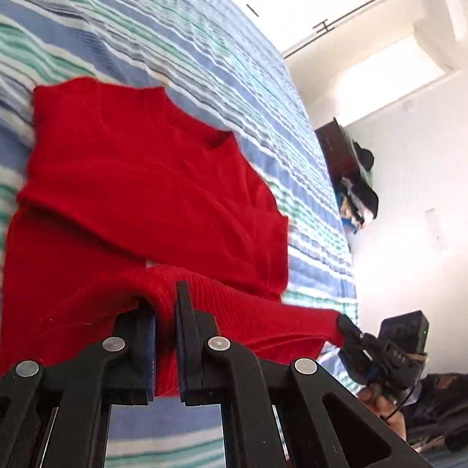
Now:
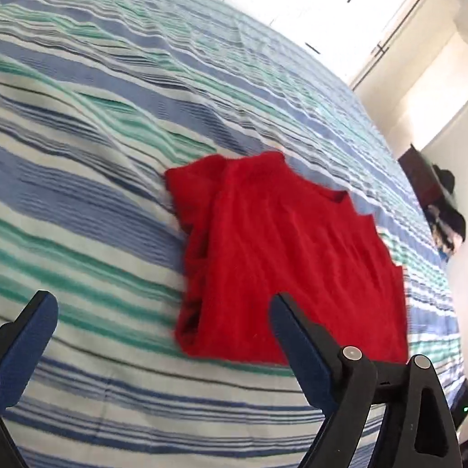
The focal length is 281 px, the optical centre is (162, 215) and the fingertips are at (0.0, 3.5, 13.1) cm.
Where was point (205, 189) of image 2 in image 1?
[65, 105]
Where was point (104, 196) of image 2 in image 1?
out of view
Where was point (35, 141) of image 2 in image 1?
out of view
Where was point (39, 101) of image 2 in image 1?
out of view
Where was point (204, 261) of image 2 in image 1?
[45, 168]
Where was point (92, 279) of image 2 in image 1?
out of view
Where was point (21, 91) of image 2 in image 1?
out of view
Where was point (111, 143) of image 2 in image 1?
out of view
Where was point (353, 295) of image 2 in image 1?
[215, 230]
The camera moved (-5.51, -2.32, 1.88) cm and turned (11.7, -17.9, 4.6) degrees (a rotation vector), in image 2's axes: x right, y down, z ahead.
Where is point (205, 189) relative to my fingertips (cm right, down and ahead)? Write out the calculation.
Same point in image 1: (65, 105)
Lens distortion: too large to triangulate
Depth by eye ≈ 24.9 cm
Right of the camera = (x − centre x) × depth / focal length = (205 − 162) × 24.9 / 281 = 3.8 cm
Down from the camera = (y − centre y) × depth / focal length = (189 − 215) × 24.9 / 281 = -2.3 cm
Offset = (right, down, depth) − fingertips = (3.8, -2.3, 24.9) − (0.0, 3.5, 13.1) = (3.8, -5.8, 11.8) cm
If I closed now, would that point be between the fingertips? no
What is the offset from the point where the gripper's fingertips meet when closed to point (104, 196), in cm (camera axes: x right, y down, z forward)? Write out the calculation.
Same point in image 1: out of view, so can't triangulate
Depth by eye ≈ 21.8 cm
Right of the camera = (x − centre x) × depth / focal length = (104 − 162) × 21.8 / 281 = -4.5 cm
Down from the camera = (y − centre y) × depth / focal length = (196 − 215) × 21.8 / 281 = -1.5 cm
Offset = (right, down, depth) − fingertips = (-4.5, -1.5, 21.8) − (0.0, 3.5, 13.1) = (-4.5, -5.0, 8.7) cm
If I closed now, would that point be between the fingertips? no
